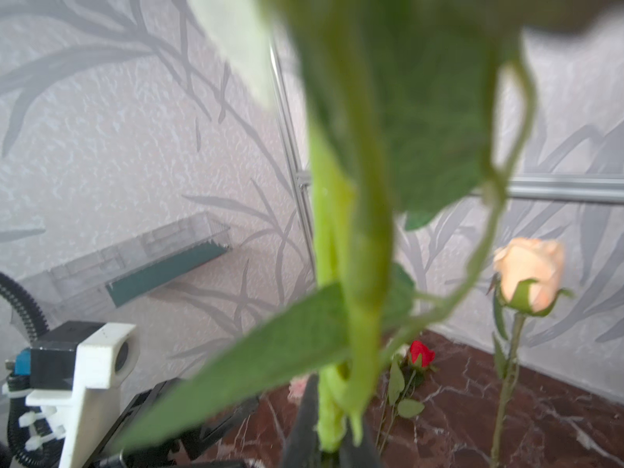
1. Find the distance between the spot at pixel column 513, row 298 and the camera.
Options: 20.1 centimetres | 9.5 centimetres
20.1 centimetres
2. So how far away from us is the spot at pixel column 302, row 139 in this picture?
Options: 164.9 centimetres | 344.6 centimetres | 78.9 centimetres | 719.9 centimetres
78.9 centimetres
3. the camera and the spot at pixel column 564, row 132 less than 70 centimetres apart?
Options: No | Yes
Yes
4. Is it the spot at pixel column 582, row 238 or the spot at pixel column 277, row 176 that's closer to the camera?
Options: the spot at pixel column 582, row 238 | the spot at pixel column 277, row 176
the spot at pixel column 582, row 238
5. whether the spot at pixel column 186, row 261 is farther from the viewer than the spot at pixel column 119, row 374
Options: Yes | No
Yes
